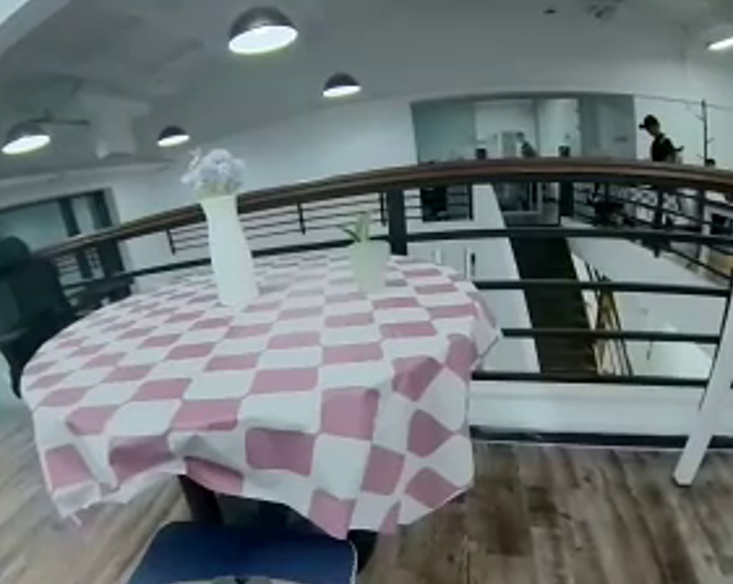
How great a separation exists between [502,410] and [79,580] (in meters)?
1.663

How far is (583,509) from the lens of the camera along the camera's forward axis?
3.682 feet

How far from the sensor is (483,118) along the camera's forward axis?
20.810 feet

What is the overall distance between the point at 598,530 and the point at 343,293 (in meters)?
1.049

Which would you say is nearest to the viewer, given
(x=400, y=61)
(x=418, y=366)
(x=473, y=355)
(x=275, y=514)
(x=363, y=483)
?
(x=363, y=483)

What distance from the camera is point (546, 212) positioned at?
7.237m

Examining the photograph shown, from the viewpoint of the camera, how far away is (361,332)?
0.621 metres

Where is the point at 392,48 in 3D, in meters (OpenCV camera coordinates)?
(0.487, -3.319, 5.326)

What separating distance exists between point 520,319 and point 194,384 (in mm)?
3470

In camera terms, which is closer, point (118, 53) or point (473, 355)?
point (473, 355)

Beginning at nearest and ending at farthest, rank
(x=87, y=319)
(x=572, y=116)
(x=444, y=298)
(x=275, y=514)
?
(x=444, y=298) < (x=87, y=319) < (x=275, y=514) < (x=572, y=116)

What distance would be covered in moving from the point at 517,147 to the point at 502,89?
1.027 meters

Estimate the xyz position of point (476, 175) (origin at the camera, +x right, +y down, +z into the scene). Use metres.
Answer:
(0.371, -0.389, 1.381)

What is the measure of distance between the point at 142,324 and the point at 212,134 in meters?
5.539

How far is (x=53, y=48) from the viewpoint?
3250 mm

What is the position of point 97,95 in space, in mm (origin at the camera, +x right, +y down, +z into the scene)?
(-3203, -2736, 4200)

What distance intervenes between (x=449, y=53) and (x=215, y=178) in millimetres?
5757

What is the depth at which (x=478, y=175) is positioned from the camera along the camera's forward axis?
1382mm

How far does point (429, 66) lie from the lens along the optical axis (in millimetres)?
5510

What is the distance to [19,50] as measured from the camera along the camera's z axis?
9.728 ft

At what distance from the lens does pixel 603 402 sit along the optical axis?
5.146 feet
